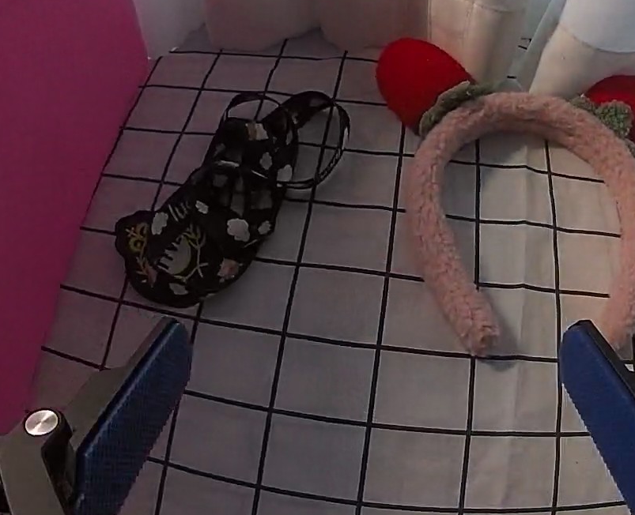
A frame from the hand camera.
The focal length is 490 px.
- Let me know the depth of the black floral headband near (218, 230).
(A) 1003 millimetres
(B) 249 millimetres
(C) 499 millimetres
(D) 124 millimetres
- B
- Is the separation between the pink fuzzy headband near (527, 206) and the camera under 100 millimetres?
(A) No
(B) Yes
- A
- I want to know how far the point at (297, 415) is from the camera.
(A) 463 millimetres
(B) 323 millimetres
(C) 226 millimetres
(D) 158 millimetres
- C
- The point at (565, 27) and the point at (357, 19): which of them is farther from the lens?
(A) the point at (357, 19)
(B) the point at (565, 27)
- A
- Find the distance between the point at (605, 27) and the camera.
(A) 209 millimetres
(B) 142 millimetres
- A
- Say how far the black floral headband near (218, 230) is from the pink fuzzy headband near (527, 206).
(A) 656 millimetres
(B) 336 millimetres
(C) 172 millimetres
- C
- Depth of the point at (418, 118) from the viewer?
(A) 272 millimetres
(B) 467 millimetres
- A
